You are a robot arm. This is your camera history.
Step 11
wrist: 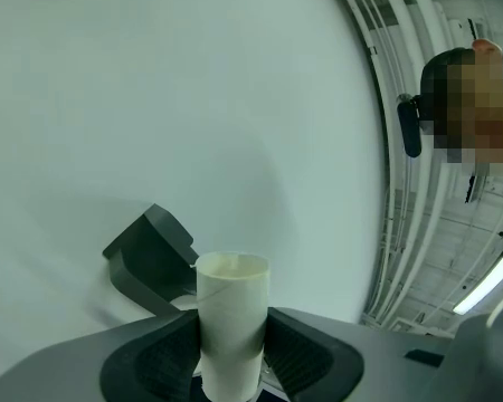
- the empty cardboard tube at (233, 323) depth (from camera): 6.9 centimetres.
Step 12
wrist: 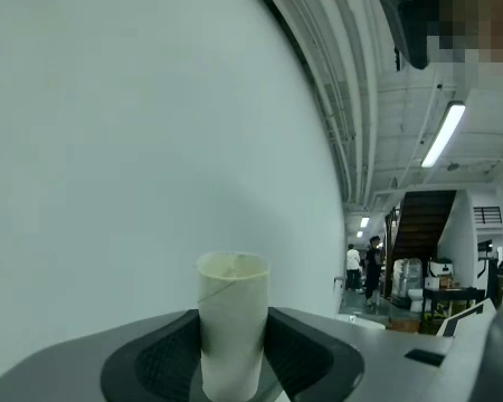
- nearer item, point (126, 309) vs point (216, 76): Point (126, 309).
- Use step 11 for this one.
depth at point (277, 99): 34.1 centimetres.
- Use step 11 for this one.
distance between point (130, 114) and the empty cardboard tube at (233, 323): 24.8 centimetres.
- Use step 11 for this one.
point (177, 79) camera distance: 20.8 centimetres.
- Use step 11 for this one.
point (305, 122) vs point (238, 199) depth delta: 11.2 centimetres.
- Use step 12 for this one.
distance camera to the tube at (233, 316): 7.0 centimetres.
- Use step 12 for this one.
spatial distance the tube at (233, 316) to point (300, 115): 74.3 centimetres.
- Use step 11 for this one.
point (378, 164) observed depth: 110.2 centimetres.
